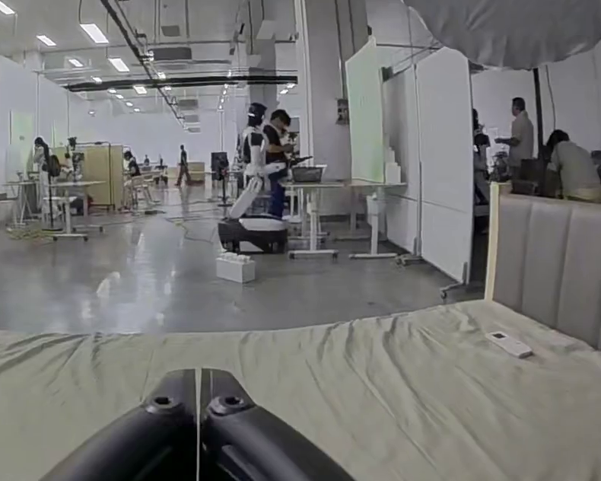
From this vantage point, how far off is the point at x=351, y=40 (metres)? Return JSON. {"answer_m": 6.10}
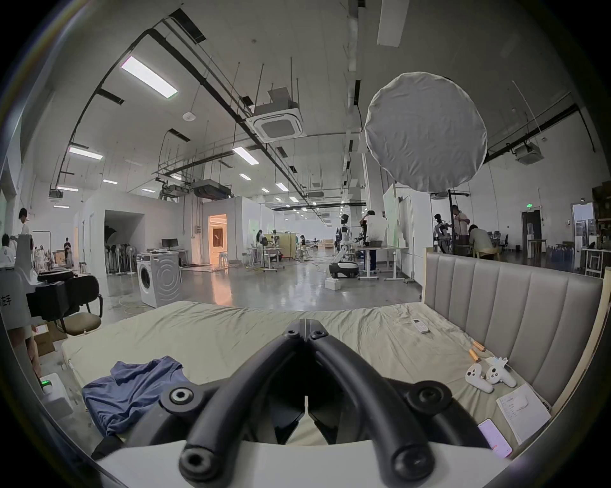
From this vantage point, how far off is the point at x=344, y=257 (metres)? Return JSON. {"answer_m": 4.74}
